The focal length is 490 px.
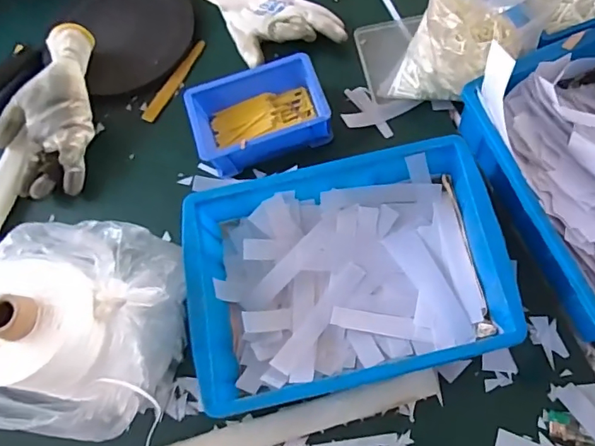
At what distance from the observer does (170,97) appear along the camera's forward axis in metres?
0.63

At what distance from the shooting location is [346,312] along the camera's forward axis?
466 mm

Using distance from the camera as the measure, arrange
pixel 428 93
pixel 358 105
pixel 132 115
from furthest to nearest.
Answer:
1. pixel 132 115
2. pixel 358 105
3. pixel 428 93

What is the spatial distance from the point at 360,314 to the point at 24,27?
0.65m

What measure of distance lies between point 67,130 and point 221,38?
221mm

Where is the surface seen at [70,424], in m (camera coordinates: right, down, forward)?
(-0.154, 0.139, 0.368)

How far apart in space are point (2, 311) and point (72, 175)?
0.25 meters

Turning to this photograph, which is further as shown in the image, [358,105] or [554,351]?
[358,105]

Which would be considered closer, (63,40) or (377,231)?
(377,231)

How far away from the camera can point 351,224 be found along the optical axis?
0.49 meters

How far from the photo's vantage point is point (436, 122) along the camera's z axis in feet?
1.82

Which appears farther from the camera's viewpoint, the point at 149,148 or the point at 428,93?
the point at 149,148

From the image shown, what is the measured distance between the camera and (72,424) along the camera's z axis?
1.209 feet

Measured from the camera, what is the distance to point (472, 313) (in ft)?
1.47

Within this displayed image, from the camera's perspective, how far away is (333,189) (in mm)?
499

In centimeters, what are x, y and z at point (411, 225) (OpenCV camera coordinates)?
(12.0, 0.3, 49.5)

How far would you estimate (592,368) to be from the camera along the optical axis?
1.412ft

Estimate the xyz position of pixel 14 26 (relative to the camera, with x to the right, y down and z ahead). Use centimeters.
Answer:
(-39.9, -28.3, 76.2)

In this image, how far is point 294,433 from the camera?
466 millimetres

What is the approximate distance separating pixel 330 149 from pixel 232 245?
16.5 centimetres

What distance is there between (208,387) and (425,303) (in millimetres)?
208

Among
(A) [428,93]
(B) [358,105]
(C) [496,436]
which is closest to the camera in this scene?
(C) [496,436]

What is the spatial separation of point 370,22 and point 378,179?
24.6 cm
